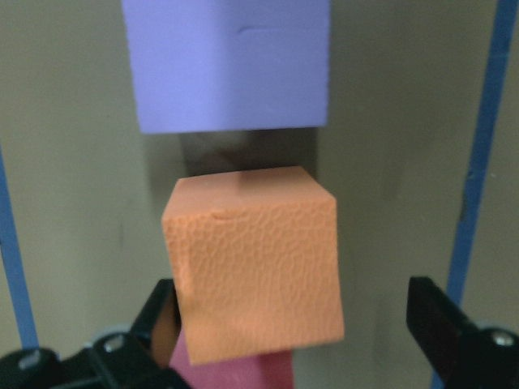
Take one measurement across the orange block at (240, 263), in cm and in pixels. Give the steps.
Actual span ≈ 5.7 cm
Edge pixels: (174, 274), (335, 249)
Span in pixels = √((335 - 174)² + (274 - 249)²) = 163 px
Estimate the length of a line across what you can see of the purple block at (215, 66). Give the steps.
Actual span ≈ 6.0 cm
Edge pixels: (131, 66), (328, 66)
Span in pixels = 328 - 131 = 197 px
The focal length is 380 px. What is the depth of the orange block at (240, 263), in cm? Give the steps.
Depth = focal length × actual span / span in pixels = 380 × 5.7 / 163 = 13.3 cm
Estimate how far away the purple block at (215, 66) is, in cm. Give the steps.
Depth = focal length × actual span / span in pixels = 380 × 6.0 / 197 = 11.6 cm
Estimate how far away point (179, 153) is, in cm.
18.6
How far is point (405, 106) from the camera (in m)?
0.182
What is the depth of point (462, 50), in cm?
17.6
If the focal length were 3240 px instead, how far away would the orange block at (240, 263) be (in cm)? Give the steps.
Depth = focal length × actual span / span in pixels = 3240 × 5.7 / 163 = 113.3 cm
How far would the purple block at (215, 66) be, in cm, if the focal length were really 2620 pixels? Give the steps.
Depth = focal length × actual span / span in pixels = 2620 × 6.0 / 197 = 79.8 cm
